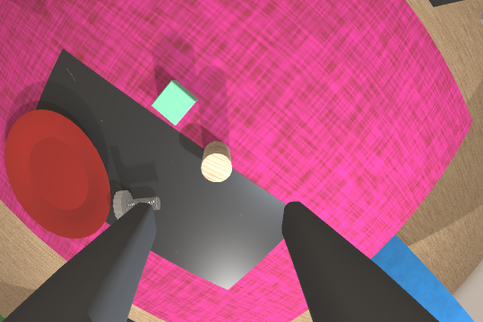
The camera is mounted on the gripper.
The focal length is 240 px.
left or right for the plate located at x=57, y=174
Left
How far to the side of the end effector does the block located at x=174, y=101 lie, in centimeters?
Left by 5.2 cm
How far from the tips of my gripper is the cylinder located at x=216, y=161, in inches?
7.3 in
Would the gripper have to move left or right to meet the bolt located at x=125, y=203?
Left
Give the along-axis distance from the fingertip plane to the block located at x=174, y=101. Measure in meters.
0.199 m
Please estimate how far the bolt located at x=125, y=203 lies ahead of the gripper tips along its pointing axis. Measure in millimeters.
206 mm
